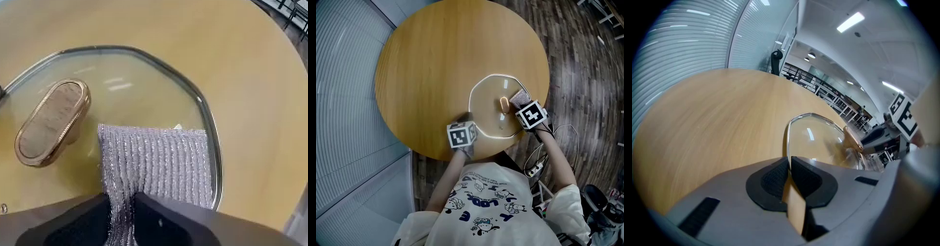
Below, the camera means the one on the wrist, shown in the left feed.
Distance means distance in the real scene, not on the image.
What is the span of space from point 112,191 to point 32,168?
0.364 ft

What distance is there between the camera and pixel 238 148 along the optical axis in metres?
0.178

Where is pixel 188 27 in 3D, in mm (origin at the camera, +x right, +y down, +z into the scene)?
(72, -182, 270)

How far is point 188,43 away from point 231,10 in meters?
0.238

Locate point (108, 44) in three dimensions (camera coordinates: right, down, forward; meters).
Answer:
(-0.070, -0.128, 0.222)

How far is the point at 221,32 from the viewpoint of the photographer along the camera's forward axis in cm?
27.8

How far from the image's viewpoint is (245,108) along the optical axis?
20.4cm

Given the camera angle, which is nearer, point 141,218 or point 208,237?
point 208,237

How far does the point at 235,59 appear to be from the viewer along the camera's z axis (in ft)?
0.812

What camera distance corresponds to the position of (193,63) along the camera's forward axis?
0.742 ft

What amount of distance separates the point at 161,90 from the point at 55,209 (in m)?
0.173

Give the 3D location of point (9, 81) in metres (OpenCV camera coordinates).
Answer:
(-0.232, -0.069, 0.174)

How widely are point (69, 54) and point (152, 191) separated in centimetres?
23.0

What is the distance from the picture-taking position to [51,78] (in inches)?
7.36

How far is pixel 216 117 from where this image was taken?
0.191 metres

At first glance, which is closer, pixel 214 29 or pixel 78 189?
pixel 78 189

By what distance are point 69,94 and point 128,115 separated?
0.084 metres

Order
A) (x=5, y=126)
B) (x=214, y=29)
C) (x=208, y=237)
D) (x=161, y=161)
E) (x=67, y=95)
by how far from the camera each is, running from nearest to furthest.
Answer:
1. (x=208, y=237)
2. (x=67, y=95)
3. (x=161, y=161)
4. (x=5, y=126)
5. (x=214, y=29)

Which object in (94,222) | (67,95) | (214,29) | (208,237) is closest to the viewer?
(208,237)

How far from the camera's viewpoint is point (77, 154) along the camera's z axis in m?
0.151

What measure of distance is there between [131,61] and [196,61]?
0.099m

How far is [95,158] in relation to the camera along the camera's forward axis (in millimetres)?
153

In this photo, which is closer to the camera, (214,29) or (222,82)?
(222,82)
